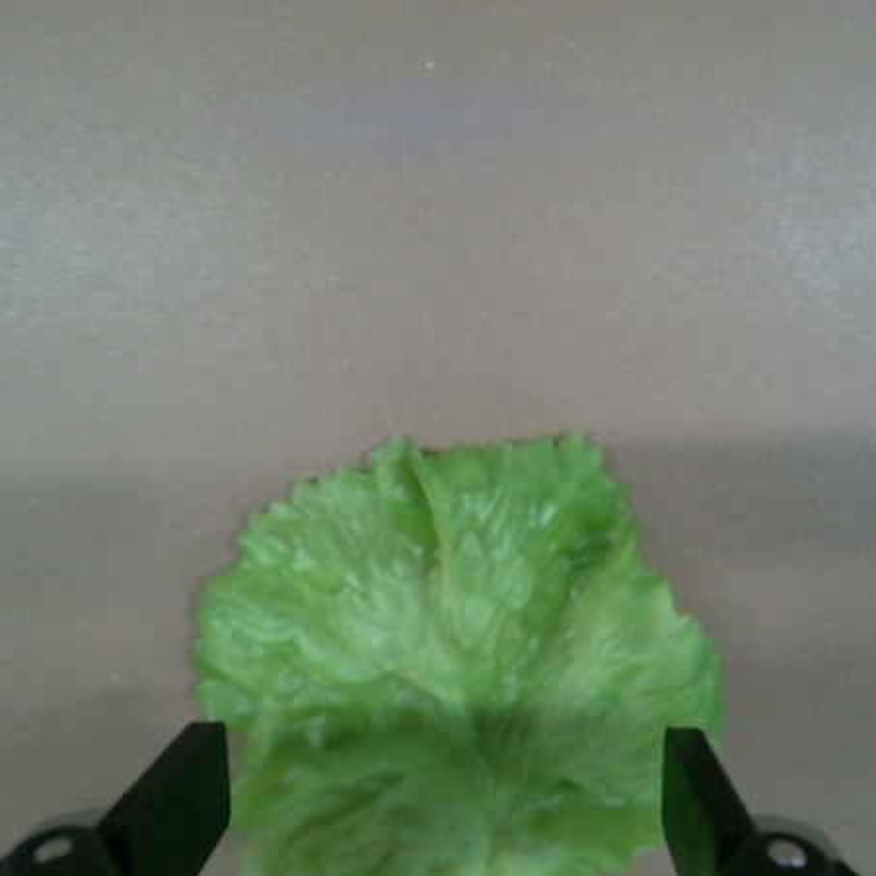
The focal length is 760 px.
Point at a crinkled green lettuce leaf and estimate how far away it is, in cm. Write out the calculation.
Position in the image: (450, 662)
Opposite edges: (198, 693), (717, 682)
Span in the image = √((717 - 198)² + (693 - 682)²) = 519 px
Actual span ≈ 12.1 cm
Distance = focal length · actual span / span in the image = 760 · 12.1 / 519 = 17.7 cm
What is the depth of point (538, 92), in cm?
16.7
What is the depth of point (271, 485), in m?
0.175
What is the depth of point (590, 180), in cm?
17.1
